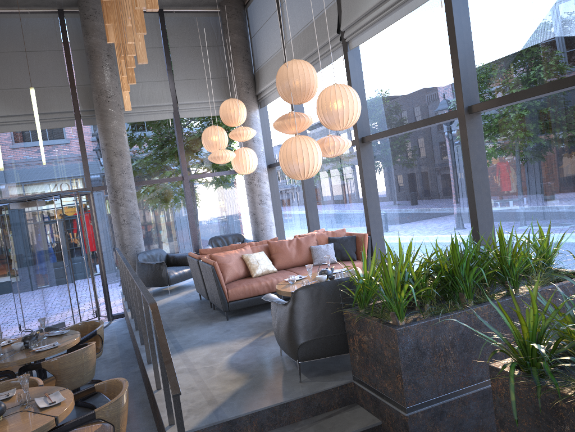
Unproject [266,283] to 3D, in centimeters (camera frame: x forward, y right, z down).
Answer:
(623, -26, 85)

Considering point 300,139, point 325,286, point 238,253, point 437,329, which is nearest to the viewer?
point 437,329

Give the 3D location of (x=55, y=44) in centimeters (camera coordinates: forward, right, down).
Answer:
(920, -429, -317)

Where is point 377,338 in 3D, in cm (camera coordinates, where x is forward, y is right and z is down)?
(331, 60, 82)

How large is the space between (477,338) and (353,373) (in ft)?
3.12

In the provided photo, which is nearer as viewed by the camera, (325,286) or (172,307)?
(325,286)

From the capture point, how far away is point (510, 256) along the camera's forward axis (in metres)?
3.68

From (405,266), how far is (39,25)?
8.81 metres

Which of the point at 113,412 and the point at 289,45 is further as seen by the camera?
the point at 289,45

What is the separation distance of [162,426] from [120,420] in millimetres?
369

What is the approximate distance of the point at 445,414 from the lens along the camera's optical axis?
126 inches

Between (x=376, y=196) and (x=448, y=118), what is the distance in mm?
1926

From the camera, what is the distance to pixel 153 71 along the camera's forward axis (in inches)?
386

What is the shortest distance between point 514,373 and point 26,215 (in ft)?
29.4

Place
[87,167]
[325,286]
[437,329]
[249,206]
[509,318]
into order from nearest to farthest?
[509,318]
[437,329]
[325,286]
[87,167]
[249,206]

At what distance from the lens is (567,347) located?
2.17 metres

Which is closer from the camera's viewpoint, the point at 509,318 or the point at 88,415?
the point at 509,318

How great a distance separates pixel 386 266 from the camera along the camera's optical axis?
3.19m

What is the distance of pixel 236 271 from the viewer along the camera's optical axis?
21.2 feet

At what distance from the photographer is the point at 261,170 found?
33.0ft

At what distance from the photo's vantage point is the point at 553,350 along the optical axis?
2102 mm

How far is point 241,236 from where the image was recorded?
10.2 metres

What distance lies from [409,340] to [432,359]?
0.23 metres
